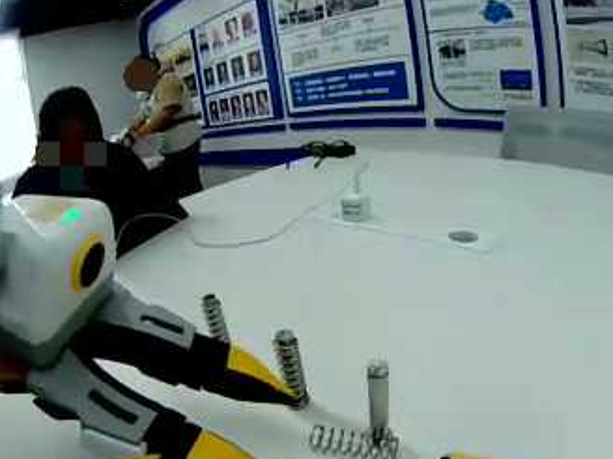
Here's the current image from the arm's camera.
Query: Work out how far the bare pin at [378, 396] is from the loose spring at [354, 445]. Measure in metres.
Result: Looks like 0.045 m.
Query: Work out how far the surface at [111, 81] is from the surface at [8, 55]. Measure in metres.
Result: Looks like 1.442 m.
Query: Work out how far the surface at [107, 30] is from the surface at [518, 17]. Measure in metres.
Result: Looks like 4.625 m.
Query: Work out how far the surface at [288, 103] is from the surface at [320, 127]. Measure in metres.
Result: Looks like 0.371 m.
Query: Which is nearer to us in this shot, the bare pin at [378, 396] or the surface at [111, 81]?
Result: The bare pin at [378, 396], by the look of it.
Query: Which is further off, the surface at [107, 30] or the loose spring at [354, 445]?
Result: The surface at [107, 30].
